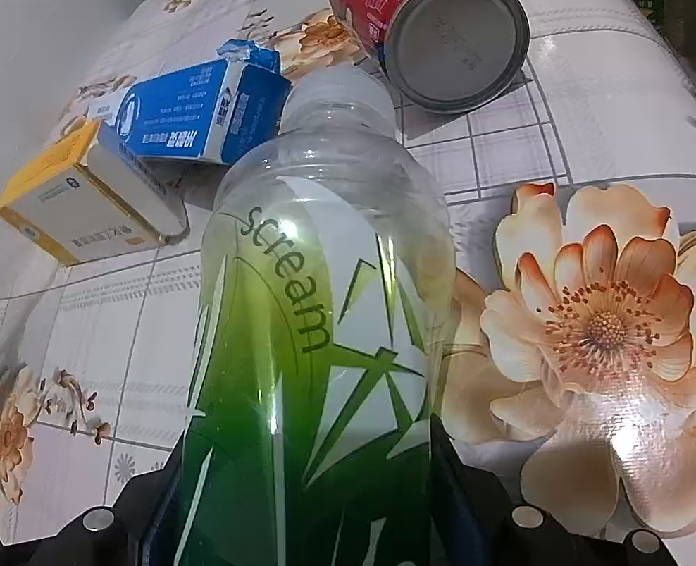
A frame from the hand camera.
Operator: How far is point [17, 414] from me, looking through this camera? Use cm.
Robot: 22.3 cm
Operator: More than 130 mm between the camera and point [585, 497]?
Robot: no
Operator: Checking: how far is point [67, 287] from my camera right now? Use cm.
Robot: 25.3 cm
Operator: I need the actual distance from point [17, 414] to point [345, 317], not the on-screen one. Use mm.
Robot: 276 mm
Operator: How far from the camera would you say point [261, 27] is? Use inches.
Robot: 12.1 in
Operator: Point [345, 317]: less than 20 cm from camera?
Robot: yes
